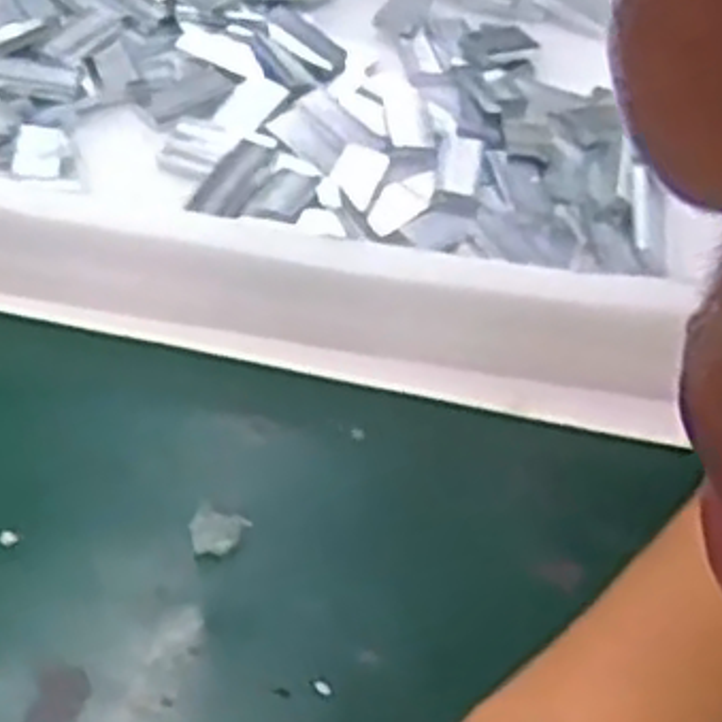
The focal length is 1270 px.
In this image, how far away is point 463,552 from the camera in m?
0.444

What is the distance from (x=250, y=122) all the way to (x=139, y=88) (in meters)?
0.054

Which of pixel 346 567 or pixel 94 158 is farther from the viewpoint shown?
pixel 94 158

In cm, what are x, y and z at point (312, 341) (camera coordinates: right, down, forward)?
(-1.9, -0.7, 49.3)

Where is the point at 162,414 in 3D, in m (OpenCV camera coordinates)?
(-0.073, 0.020, 0.465)

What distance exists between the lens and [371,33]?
64.0cm

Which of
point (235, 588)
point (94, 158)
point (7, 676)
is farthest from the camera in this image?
point (94, 158)

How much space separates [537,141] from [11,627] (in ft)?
1.027

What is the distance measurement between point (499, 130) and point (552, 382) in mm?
131

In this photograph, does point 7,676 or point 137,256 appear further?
point 137,256

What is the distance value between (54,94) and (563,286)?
233 mm

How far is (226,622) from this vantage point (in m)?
0.407

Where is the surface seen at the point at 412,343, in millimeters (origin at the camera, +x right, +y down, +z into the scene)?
(19, -7, 497)

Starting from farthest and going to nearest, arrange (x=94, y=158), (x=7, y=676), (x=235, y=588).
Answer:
(x=94, y=158), (x=235, y=588), (x=7, y=676)

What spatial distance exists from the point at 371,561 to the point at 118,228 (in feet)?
0.516

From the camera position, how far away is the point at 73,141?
52.9 centimetres

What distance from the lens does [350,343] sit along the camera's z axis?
19.47 inches

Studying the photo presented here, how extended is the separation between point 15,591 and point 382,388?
0.537ft

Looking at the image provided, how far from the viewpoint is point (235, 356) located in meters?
0.491

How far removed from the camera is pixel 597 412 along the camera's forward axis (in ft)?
1.626

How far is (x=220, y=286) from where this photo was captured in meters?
0.484

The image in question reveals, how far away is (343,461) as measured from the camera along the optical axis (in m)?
0.465

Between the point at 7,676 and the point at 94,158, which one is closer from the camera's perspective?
the point at 7,676
